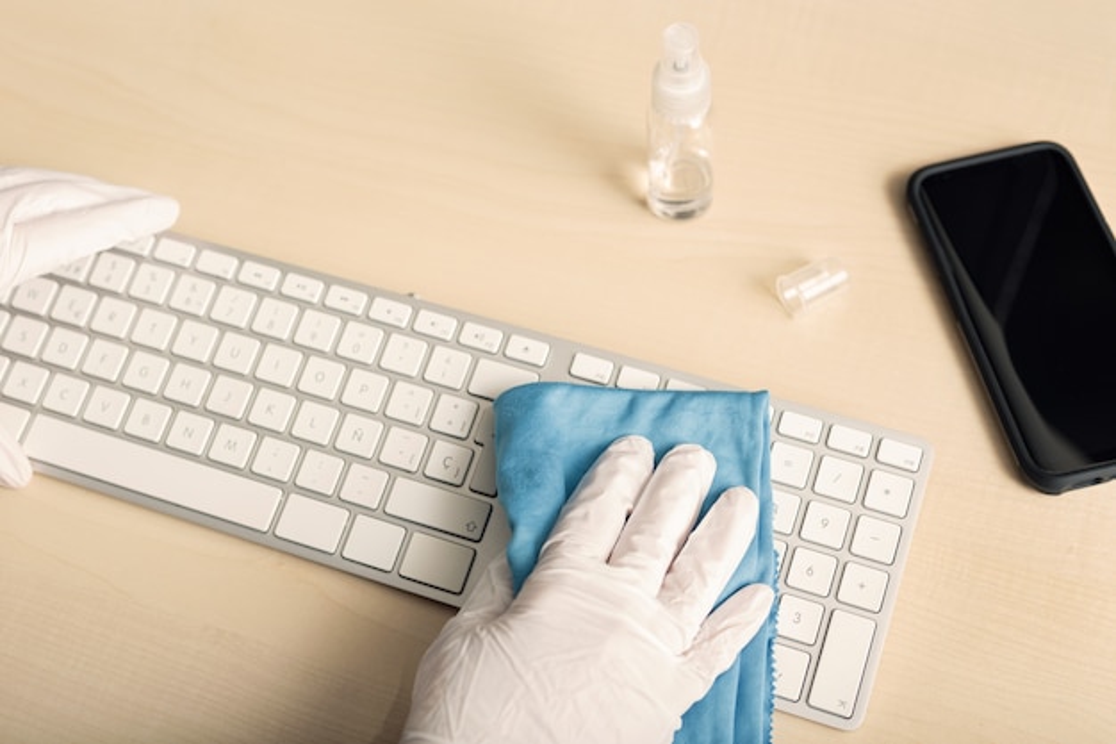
[request] How far does the camera sit from the keyboard key at (x=154, y=473)?
[reply] It's 0.670 meters away.
[request] what depth is the transparent bottle cap at (x=810, y=284) at
[reply] It's 0.684 meters away.
[request] What is the distance between the camera and the clear plastic spray bottle at (x=680, y=129)?
[reply] 0.708 meters, roughly.
[request] Let me know the depth of the bottle pump nozzle at (x=681, y=75).
[reply] Looks like 0.648 meters.
[request] Between the surface at (x=1093, y=336) and the surface at (x=451, y=36), how much farther out is the latter?
[reply] My estimate is 0.099 meters.
[request] In this picture, how far from the camera is the surface at (x=223, y=172)?
[reply] Maybe 0.736 meters.
[request] How far is the bottle pump nozzle at (x=681, y=75) located from the clear plastic spray bottle at (x=680, y=129)?
[reply] The distance is about 0.062 meters.
[request] Estimate depth: the surface at (x=574, y=446).
[reply] About 0.649 meters from the camera.
